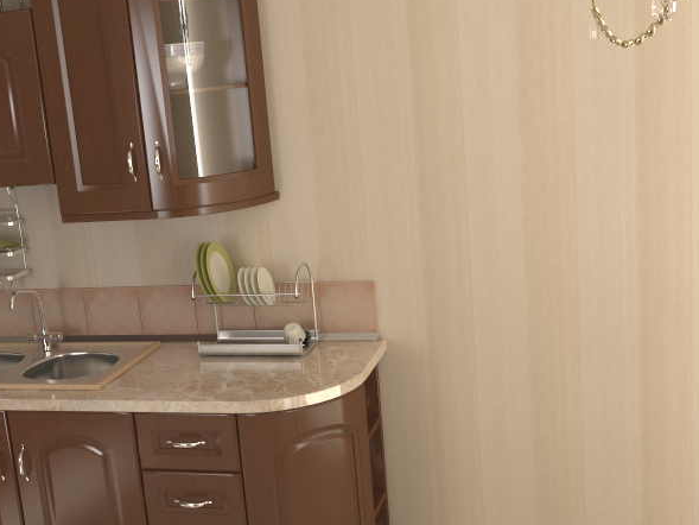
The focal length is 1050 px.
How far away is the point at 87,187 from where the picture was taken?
10.2 feet

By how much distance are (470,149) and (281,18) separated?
0.69 meters

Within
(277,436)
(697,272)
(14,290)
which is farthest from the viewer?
(14,290)

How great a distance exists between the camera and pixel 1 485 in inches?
120

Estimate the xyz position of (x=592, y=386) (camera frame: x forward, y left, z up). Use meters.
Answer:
(3.19, -0.73, -0.37)

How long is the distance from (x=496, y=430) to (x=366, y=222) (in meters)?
0.76

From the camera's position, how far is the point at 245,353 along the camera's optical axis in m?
3.20

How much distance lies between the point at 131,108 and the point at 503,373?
1.37 meters

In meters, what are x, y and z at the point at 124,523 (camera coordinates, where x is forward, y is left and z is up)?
(2.97, 0.65, -0.75)

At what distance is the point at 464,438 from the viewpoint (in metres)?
3.32

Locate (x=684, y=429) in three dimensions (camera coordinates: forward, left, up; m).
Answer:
(3.15, -0.99, -0.49)

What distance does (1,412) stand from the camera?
9.82 ft

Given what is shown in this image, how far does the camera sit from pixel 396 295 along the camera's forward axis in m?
3.27

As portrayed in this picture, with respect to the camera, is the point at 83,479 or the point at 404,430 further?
the point at 404,430

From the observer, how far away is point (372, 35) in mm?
3117

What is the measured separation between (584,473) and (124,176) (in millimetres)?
1658

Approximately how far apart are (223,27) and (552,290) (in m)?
1.23

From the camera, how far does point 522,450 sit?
10.8ft

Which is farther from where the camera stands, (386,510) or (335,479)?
(386,510)

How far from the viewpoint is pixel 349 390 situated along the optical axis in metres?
2.92

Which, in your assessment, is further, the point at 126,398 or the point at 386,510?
the point at 386,510

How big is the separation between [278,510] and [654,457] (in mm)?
1157

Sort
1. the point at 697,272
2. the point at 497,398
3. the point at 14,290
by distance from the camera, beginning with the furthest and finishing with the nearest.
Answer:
the point at 14,290 > the point at 497,398 > the point at 697,272
